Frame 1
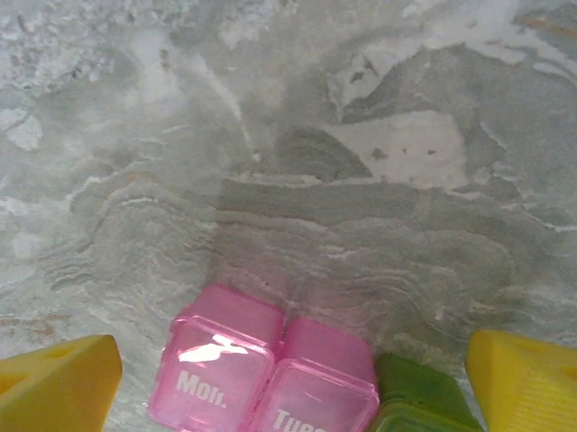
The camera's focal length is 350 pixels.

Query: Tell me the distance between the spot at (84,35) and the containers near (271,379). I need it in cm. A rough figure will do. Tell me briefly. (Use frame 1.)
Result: They're about 11 centimetres apart.
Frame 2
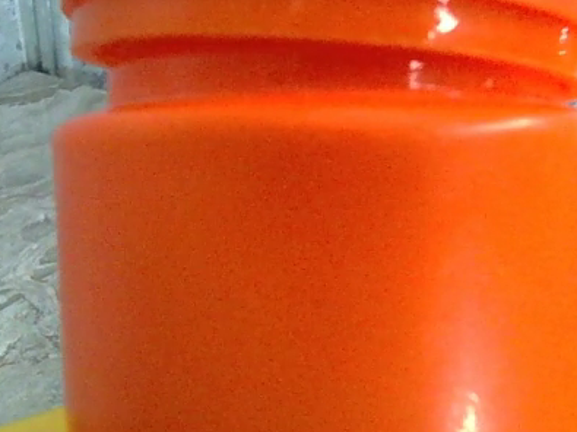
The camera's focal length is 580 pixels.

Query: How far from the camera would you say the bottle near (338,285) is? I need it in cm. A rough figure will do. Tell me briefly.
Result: Its depth is about 5 centimetres.
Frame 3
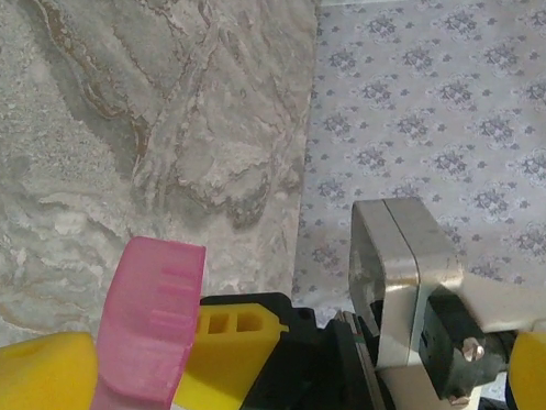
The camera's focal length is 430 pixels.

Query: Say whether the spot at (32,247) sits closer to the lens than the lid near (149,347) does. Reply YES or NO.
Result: NO
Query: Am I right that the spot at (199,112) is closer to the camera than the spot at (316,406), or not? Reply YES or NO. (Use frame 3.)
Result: NO
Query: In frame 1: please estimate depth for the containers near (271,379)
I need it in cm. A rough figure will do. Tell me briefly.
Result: The containers near (271,379) sits about 10 centimetres away.
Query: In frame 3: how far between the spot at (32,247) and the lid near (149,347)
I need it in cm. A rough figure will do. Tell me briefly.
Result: About 19 centimetres.
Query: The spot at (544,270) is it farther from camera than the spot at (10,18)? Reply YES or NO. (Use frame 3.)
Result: YES
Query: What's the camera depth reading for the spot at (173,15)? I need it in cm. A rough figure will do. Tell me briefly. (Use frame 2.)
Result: It's 5 centimetres away.
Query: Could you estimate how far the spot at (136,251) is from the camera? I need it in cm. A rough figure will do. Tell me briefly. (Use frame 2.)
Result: It's about 5 centimetres away.
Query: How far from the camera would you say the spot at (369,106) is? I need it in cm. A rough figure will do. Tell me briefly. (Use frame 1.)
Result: Around 9 centimetres.
